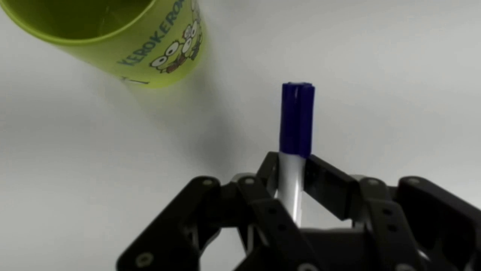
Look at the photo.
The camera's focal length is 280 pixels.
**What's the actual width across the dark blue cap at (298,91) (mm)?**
~17 millimeters

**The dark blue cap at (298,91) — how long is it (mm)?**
~39 millimeters

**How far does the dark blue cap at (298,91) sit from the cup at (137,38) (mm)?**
~84 millimeters

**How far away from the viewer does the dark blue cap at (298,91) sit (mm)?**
~148 millimeters

